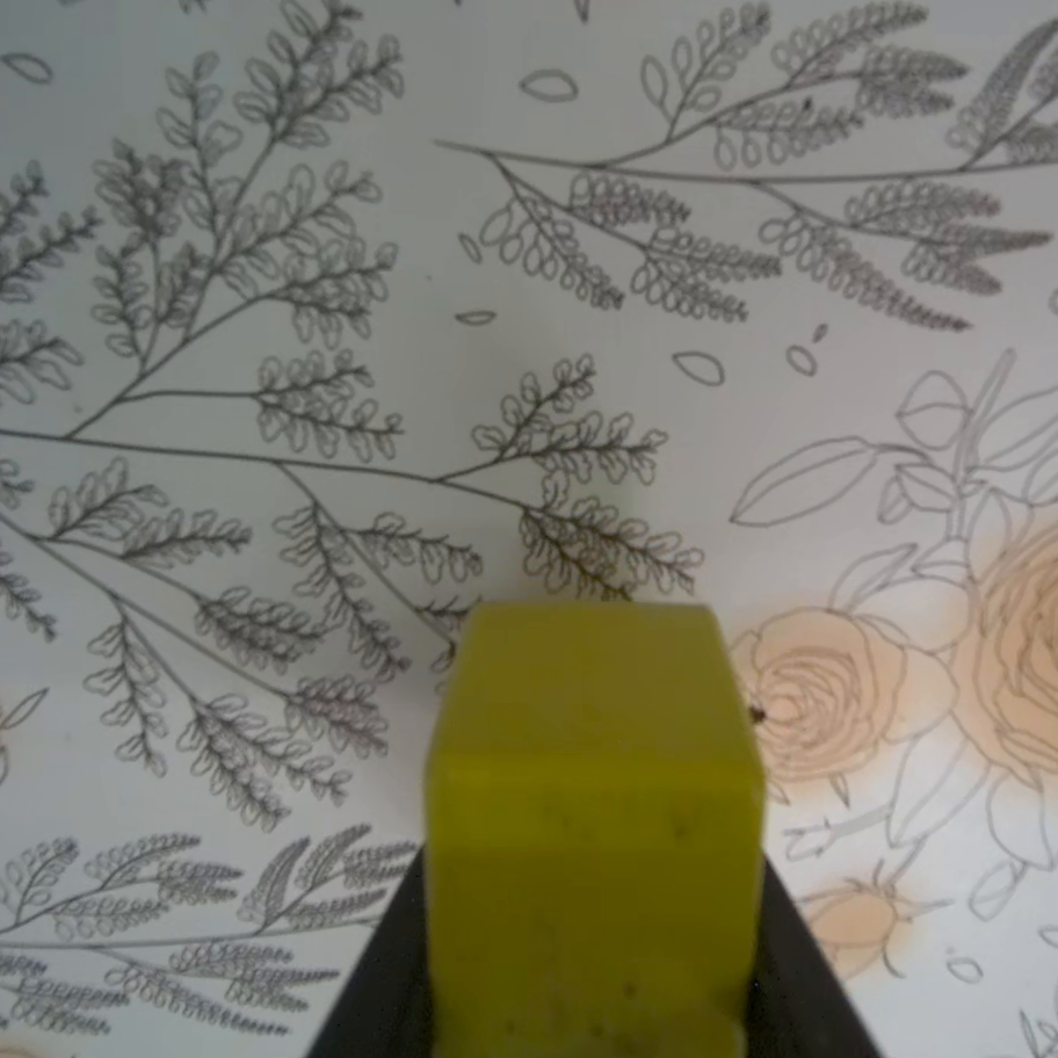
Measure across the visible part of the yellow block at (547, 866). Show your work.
Actual size ≈ 3.0 cm
Edges: (427, 866), (761, 866)
Size in pixels = 761 - 427 = 334 px
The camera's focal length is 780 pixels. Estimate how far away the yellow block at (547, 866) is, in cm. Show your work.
Depth = focal length * actual size / size in pixels = 780 * 3.0 / 334 = 7.0 cm
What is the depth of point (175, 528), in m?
0.11
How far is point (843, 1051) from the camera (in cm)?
6.4
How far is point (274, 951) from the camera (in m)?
0.12
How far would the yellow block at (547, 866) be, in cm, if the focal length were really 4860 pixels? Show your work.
Depth = focal length * actual size / size in pixels = 4860 * 3.0 / 334 = 43.7 cm
